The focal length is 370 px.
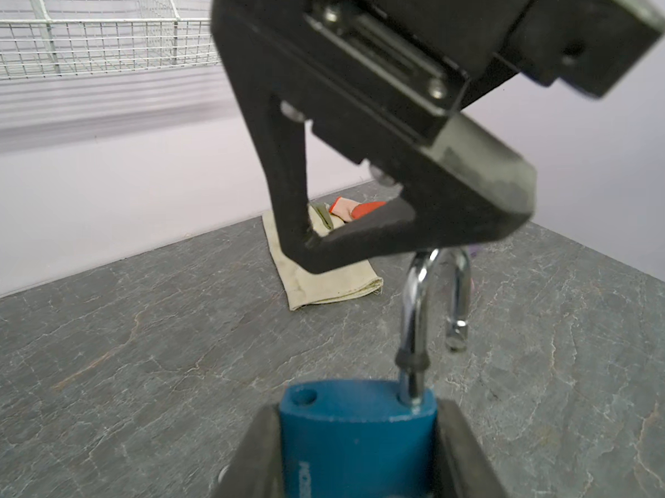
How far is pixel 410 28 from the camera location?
0.207 feet

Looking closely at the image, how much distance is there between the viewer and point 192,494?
1.039 feet

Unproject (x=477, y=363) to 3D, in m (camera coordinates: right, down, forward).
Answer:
(0.158, 0.115, 0.410)

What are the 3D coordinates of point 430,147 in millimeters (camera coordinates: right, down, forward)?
(17, -16, 62)

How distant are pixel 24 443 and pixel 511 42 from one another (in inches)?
18.11

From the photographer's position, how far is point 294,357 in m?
0.42

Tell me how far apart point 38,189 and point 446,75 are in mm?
613

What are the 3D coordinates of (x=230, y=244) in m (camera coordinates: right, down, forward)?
(-0.160, -0.009, 0.606)

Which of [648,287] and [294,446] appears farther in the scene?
[648,287]

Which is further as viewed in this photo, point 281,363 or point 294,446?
point 281,363

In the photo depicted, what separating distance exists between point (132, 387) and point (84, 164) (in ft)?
1.02

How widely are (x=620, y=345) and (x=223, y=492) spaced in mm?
501

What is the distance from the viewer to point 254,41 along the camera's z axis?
0.200 ft

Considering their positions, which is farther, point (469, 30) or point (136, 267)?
point (136, 267)

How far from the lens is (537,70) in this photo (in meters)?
0.06

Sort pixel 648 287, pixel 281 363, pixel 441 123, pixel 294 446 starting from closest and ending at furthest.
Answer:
1. pixel 441 123
2. pixel 294 446
3. pixel 281 363
4. pixel 648 287

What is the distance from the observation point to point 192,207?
0.64m

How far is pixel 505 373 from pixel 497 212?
0.39 m

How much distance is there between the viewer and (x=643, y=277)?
52.4 cm

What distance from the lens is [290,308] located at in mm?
477

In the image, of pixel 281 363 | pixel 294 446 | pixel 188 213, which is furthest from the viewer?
pixel 188 213

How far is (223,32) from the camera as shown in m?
0.06

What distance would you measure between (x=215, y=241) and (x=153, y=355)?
22.2cm
